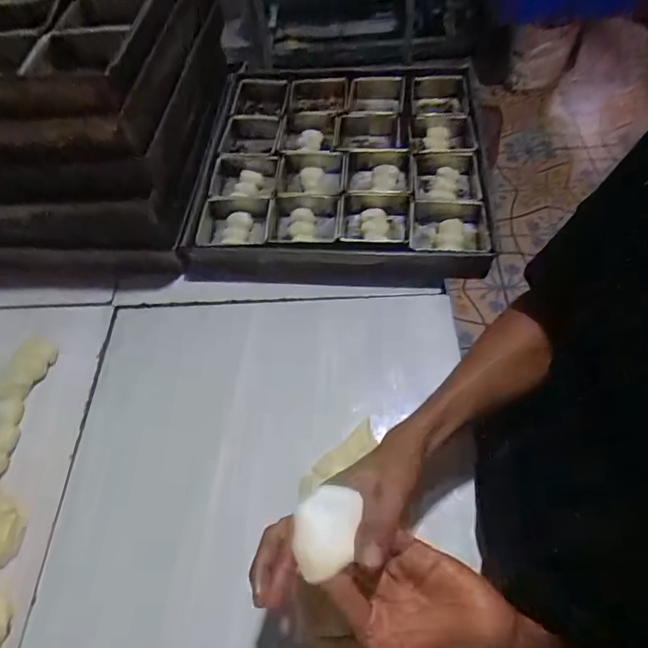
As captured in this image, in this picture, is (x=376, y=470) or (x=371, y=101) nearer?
(x=376, y=470)

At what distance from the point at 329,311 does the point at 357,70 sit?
0.559 meters

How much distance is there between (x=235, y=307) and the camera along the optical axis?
65.4 cm

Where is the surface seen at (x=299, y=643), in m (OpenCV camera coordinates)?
(-0.024, 0.314, 0.439)

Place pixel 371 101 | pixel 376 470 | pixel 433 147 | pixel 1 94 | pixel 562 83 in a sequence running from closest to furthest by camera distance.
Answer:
pixel 376 470 → pixel 1 94 → pixel 433 147 → pixel 371 101 → pixel 562 83

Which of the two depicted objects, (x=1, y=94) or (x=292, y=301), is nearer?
(x=1, y=94)

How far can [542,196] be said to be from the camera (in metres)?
2.069

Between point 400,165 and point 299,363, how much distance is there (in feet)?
1.253

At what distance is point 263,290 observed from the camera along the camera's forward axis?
681mm

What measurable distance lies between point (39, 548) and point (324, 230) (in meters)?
0.577

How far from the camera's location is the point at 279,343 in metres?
0.659

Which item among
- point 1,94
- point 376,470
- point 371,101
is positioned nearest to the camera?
point 376,470

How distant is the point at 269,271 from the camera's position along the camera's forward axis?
662 millimetres

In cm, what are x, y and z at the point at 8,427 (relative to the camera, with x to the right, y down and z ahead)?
(-40.9, 13.4, 57.6)

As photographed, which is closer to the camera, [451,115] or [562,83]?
[451,115]

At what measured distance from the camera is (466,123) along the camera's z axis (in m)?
0.819

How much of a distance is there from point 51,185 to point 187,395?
323mm

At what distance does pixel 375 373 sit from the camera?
652 mm

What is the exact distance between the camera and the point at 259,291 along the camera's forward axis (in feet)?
2.240

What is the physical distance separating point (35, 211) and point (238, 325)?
11.94 inches

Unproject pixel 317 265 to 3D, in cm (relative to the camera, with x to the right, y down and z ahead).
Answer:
(-0.9, -8.5, 64.2)

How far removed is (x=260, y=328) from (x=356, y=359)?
0.149m

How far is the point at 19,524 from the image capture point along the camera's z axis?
1.714 feet
